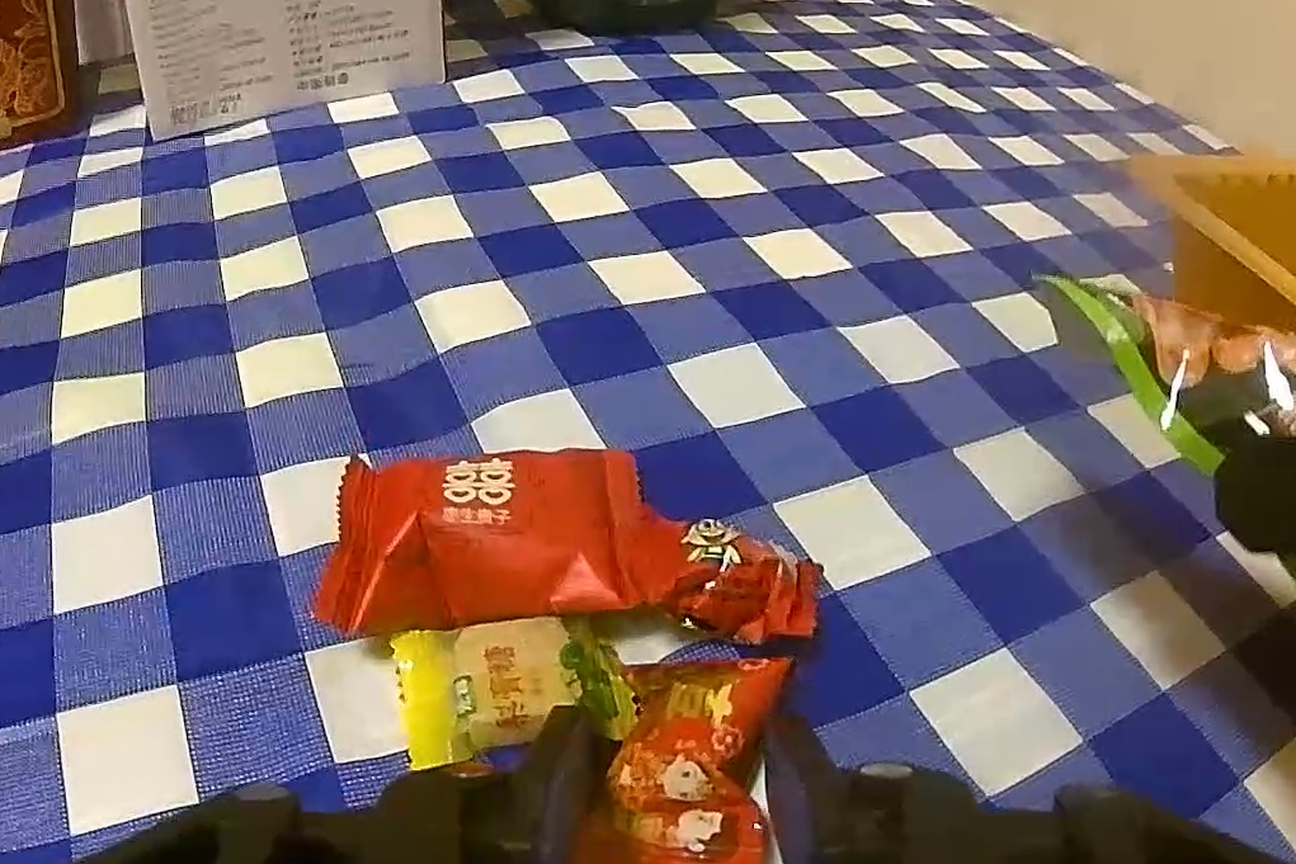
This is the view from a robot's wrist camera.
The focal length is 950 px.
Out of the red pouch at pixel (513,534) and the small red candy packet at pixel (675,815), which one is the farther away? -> The red pouch.
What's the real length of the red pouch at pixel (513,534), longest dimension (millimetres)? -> 59 mm.
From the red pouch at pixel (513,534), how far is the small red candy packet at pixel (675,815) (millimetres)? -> 64 mm.
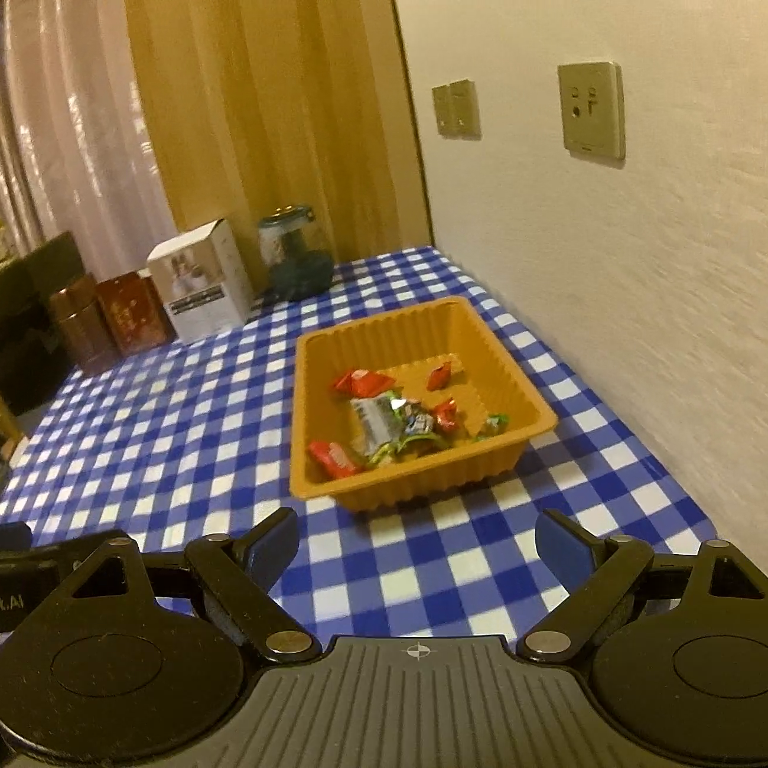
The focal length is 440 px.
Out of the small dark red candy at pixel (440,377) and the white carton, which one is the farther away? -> The white carton.
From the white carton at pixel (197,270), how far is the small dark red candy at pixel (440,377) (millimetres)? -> 481 mm.
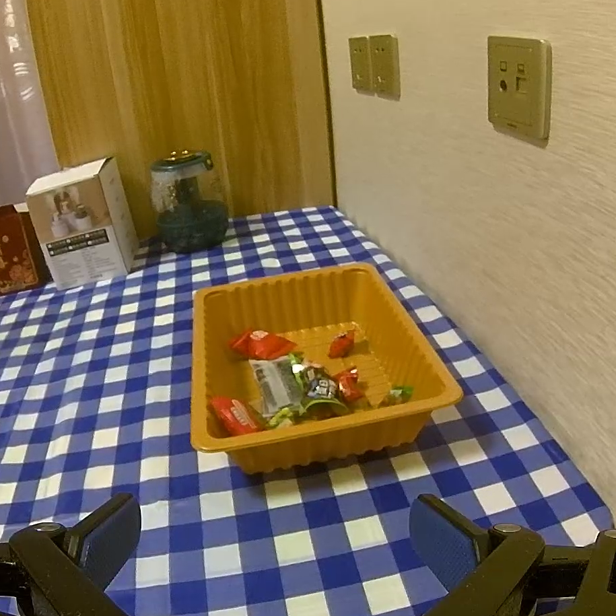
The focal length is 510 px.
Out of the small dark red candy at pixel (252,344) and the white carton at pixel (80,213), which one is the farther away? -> The white carton.
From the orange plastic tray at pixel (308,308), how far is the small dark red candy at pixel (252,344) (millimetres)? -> 91 mm.
